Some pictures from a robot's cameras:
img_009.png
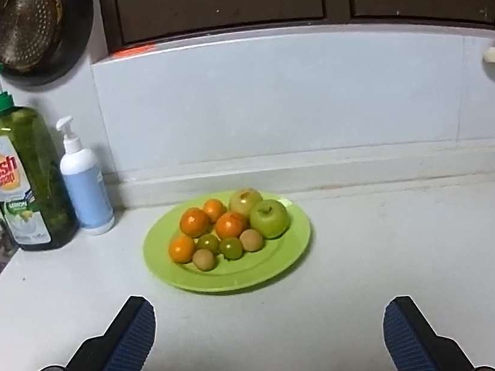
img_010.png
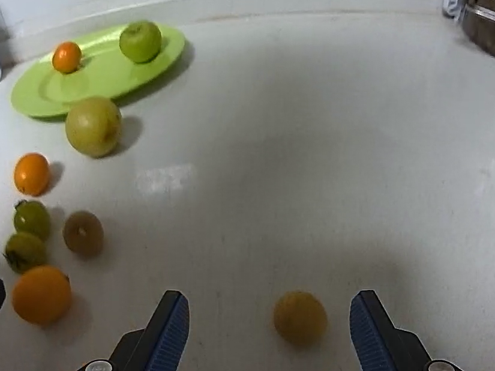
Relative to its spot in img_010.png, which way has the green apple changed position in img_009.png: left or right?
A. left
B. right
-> B
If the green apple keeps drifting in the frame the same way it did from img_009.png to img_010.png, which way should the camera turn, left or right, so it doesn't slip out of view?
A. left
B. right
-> A
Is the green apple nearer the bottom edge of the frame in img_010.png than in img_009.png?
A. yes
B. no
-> B
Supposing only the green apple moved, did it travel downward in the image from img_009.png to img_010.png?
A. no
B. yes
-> A
